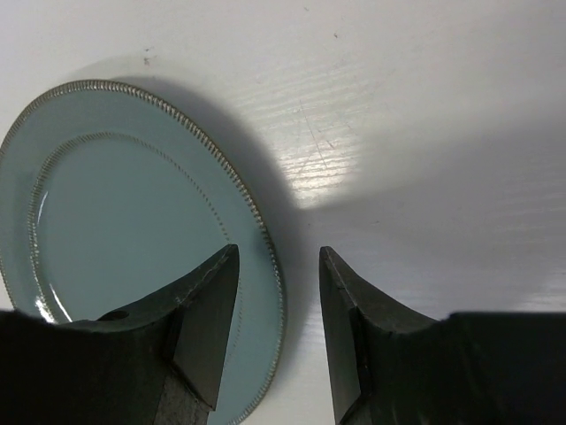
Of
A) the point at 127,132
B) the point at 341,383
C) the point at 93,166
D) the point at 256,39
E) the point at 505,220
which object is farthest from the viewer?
the point at 93,166

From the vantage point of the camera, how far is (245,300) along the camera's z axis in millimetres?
176

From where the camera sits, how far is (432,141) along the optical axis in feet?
0.462

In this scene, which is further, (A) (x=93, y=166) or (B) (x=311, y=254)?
(A) (x=93, y=166)

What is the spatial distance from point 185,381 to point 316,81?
0.413ft

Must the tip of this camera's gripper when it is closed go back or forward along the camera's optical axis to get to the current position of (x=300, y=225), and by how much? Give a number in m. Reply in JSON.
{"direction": "forward", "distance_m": 0.022}

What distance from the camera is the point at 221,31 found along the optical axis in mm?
164

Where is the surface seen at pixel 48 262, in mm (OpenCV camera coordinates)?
(-167, 36, 237)

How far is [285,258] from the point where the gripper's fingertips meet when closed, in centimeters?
2.9

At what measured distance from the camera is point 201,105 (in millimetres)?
176

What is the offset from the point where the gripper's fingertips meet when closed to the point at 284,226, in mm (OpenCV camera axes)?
(3, -11, 25)

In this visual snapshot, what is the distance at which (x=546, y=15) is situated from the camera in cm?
11.9

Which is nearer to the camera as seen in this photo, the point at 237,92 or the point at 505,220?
the point at 505,220

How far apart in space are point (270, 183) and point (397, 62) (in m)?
0.078

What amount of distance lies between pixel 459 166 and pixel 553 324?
0.387 ft

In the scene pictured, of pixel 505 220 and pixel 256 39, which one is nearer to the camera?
pixel 505 220

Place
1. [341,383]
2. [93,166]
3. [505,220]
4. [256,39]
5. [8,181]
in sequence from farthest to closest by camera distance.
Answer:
[8,181]
[93,166]
[256,39]
[505,220]
[341,383]

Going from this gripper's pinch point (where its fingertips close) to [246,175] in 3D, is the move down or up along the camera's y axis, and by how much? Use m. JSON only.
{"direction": "up", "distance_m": 0.036}

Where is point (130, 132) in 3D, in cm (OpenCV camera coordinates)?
(-8.3, -4.0, 17.9)

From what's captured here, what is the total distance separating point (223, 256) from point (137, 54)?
128 mm

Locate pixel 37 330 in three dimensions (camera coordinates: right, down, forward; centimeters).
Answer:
(-2.8, 1.3, 3.8)

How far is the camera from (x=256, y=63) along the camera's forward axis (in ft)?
0.528

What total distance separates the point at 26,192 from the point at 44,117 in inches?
2.29

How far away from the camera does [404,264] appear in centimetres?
15.6

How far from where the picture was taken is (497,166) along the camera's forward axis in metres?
0.134

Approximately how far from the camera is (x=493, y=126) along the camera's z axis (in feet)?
0.433

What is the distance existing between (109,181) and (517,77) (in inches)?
8.06
